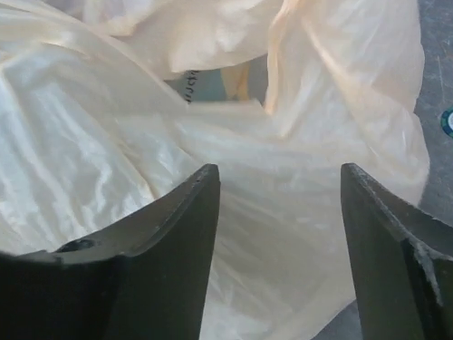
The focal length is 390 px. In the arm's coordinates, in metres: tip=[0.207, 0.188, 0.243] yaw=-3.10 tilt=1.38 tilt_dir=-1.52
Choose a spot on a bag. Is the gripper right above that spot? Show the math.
Bag: pixel (54, 136)
Spot straight below the gripper: (283, 184)
Gap right in the image ≈ -0.088 m
Gap up in the image ≈ 0.013 m
Image right, in the arm's axes = (cos(yaw), sin(yaw)) = (cos(-3.10), sin(-3.10)) = (-0.999, -0.042)
Image up, in the arm's axes = (-sin(yaw), cos(yaw)) = (0.042, -0.999)
Move = gap right × image right + gap up × image up = -0.088 × (-0.999, -0.042) + 0.013 × (0.042, -0.999) = (0.088, -0.009) m
New position = tip + move = (0.207, 0.188) + (0.088, -0.009) = (0.295, 0.179) m
Length of the move = √(0.088² + (-0.009)²) = 0.088 m
Lined up (within 0.02 m)? 0.088 ≥ 0.02, so no
